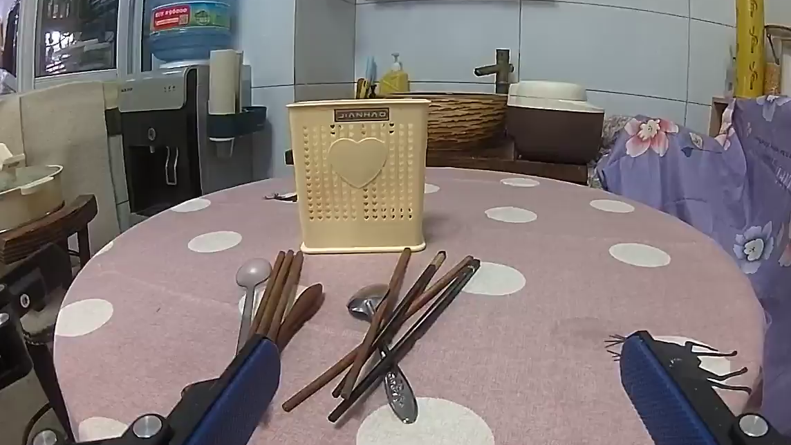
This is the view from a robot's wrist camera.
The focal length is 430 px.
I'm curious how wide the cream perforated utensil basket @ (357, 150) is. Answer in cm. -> Approximately 13.0 cm.
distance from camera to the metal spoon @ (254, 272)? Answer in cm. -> Close to 35.4 cm.
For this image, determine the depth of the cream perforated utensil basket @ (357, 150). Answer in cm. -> Around 40.2 cm.
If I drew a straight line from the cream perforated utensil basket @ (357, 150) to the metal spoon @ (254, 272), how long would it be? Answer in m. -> Straight line: 0.152 m.
